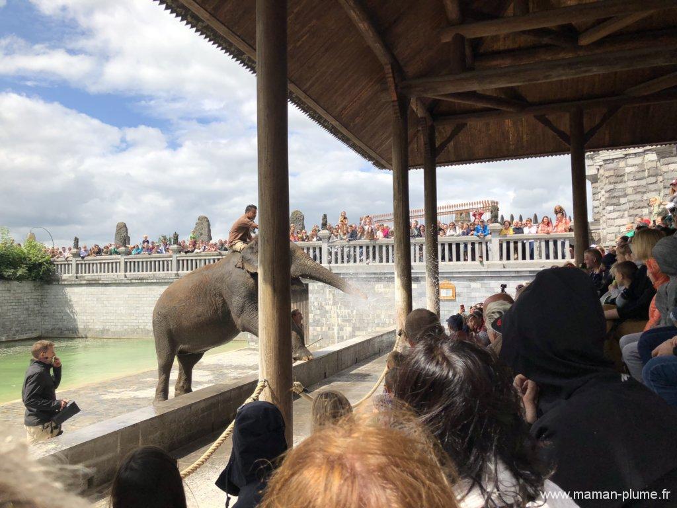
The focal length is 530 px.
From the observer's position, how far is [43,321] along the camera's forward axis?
31.5 metres

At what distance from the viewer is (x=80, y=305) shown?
30953 mm

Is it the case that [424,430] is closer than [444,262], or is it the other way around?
[424,430]

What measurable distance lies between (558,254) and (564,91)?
762 cm

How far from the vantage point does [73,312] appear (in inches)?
1224

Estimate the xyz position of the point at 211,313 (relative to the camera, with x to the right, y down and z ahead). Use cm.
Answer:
(-183, 86, 766)

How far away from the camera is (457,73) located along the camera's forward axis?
7.13 metres

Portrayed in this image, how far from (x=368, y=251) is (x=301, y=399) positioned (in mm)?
12848

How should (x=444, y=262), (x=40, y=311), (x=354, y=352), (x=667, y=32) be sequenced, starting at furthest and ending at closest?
1. (x=40, y=311)
2. (x=444, y=262)
3. (x=354, y=352)
4. (x=667, y=32)

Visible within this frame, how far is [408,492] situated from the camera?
2.33 ft

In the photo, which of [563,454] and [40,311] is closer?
[563,454]

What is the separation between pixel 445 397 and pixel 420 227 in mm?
20260

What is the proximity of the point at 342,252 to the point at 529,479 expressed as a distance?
19480mm

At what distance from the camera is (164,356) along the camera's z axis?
313 inches

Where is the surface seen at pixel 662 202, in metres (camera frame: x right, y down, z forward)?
(8.56, -1.37, 13.98)

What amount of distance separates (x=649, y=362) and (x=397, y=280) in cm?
542

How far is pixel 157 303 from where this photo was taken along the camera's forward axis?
317 inches

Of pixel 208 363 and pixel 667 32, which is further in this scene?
pixel 208 363

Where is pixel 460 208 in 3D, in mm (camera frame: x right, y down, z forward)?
(9136, -3392, 39656)

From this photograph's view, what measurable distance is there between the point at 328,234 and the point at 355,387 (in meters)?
13.1

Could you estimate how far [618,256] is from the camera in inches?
207

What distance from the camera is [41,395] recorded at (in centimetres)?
528

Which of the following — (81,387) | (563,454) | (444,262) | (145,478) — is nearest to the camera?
(563,454)
